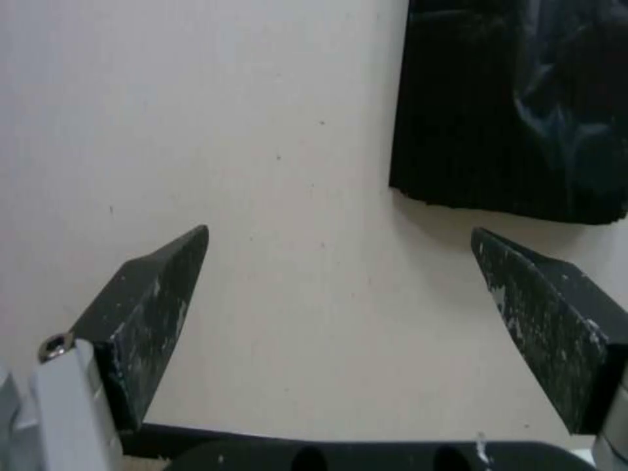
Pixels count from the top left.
(1) What's the distance from my viewpoint to the point at (332, 243)?
Options: 37.8in | 72.1in | 10.4in | 19.8in
Solution: 19.8in
(2) Please give distance of the point at (332, 243) from the point at (429, 231).
Options: 8.9in | 5.8in
Solution: 5.8in
(3) Compare the depth of the point at (274, 74) and the point at (543, 55). Which is farther?
Options: the point at (543, 55) | the point at (274, 74)
Solution: the point at (274, 74)
(4) How far from the camera would you say the point at (174, 176) is?
Options: 19.7in | 35.1in | 11.0in | 62.5in
Solution: 19.7in
(5) Could you work out the distance between the point at (72, 144) and the point at (274, 74)?
Options: 85.1in | 13.3in | 24.7in | 45.8in
Solution: 13.3in
(6) Give the 3D distance separating the point at (174, 176) and the point at (543, 55).
Options: 35.4in | 6.5in | 20.1in | 11.5in
Solution: 20.1in
(7) How far from the camera would you say the point at (72, 144) is?
Options: 10.0in | 19.7in | 5.1in | 38.7in
Solution: 19.7in
(8) Depth estimate for the point at (429, 231), please.
Options: 38.8in | 19.1in | 78.7in
Solution: 19.1in
